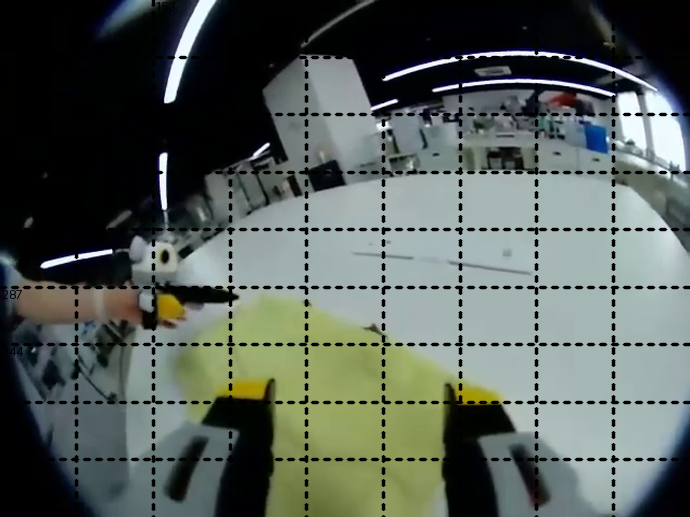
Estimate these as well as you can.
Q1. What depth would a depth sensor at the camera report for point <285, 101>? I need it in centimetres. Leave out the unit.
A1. 226.1

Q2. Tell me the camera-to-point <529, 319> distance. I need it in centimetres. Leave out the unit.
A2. 17.0

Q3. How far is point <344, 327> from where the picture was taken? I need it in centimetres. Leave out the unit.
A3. 24.7

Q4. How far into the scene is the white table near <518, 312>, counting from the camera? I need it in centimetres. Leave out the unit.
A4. 18.2

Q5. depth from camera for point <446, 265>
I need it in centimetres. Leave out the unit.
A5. 28.7

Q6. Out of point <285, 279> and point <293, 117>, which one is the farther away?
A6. point <293, 117>

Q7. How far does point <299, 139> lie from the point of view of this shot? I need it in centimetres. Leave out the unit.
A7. 255.8

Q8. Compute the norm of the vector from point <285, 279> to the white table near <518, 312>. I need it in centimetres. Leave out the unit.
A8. 37.3

